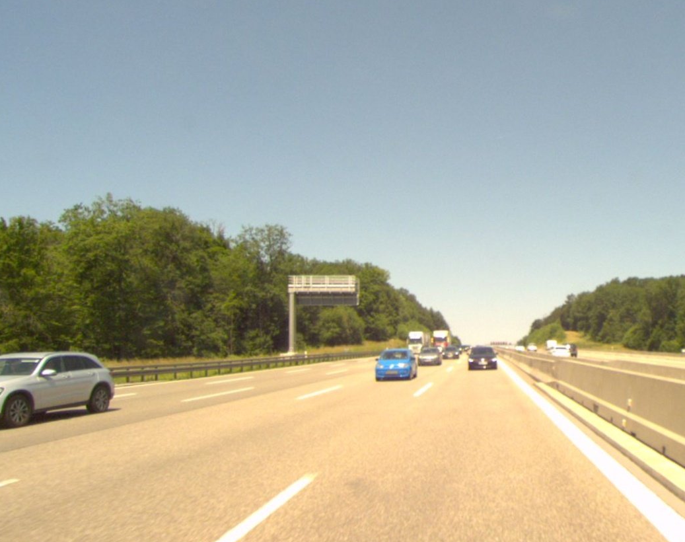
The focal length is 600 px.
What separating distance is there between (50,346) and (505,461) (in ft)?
248

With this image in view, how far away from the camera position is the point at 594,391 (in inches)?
444

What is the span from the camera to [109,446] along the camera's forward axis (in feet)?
38.3

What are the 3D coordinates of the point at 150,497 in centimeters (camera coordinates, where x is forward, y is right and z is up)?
(732, -212, -264)

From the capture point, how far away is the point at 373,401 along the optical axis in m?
18.2

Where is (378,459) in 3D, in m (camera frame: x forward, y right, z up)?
(8.68, 0.57, -2.77)

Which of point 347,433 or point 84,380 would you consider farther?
point 84,380

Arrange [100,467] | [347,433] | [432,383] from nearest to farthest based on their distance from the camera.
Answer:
[100,467] → [347,433] → [432,383]

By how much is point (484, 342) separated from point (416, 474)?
33.4 meters

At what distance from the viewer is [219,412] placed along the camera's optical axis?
55.0ft

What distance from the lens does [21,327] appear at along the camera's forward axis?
75.9m

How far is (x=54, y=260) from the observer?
273 ft

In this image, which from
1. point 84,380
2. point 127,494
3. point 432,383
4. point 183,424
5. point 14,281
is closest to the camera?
point 127,494

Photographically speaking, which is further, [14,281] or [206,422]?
[14,281]

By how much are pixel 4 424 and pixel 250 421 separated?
16.1 ft

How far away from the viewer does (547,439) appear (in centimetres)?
950

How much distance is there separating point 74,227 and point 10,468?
81.6 meters

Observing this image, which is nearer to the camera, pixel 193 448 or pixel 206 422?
pixel 193 448

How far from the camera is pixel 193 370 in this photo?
38.4 metres

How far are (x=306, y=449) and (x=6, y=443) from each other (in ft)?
21.0

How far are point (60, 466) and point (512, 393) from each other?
491 inches

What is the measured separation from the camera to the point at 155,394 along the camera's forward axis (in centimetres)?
2498

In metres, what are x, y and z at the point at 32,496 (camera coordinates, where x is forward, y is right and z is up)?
(7.92, -3.58, -2.74)
